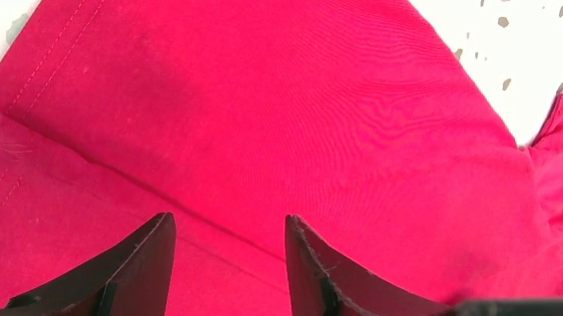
<question>how far from the cloth at (231, 73) are the gripper tips right now
Answer in a sentence.</question>
<answer>I estimate 9.7 cm.</answer>
